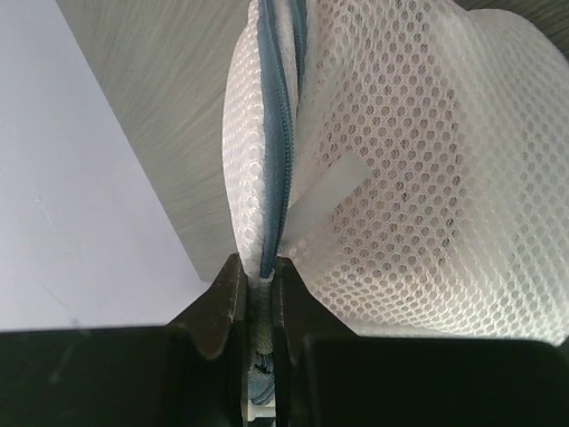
point x=1, y=5 depth: 27.0 in
farther from camera (point x=101, y=275 vs point x=331, y=86): Point x=101, y=275
distance point x=98, y=301 to point x=101, y=275: 1.7 in
